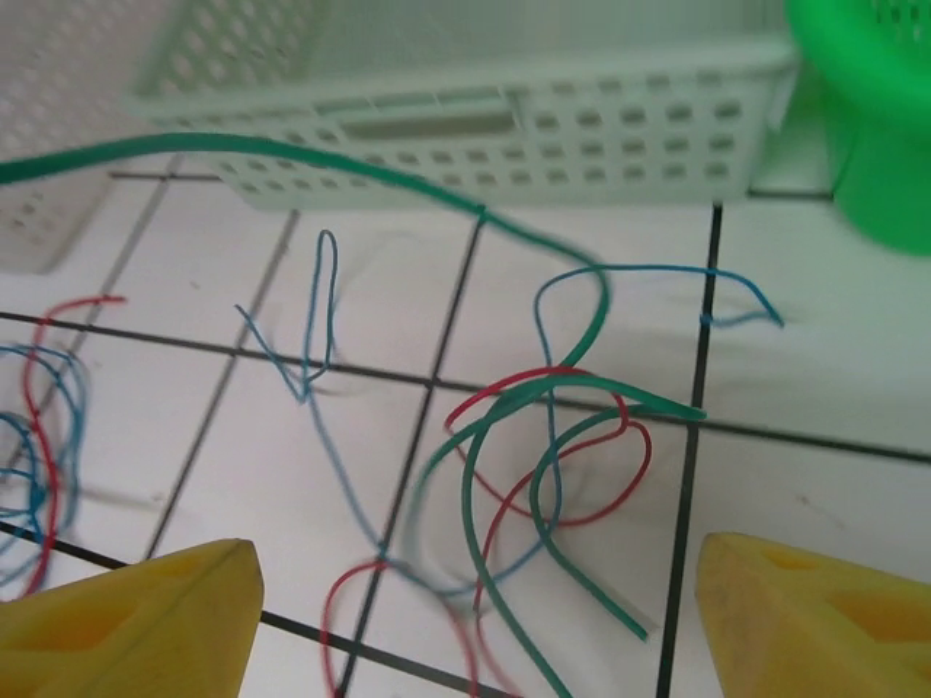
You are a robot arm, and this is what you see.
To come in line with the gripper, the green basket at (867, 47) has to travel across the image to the left.
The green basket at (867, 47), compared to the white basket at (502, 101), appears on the right side in the image.
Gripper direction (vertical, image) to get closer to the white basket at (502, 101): up.
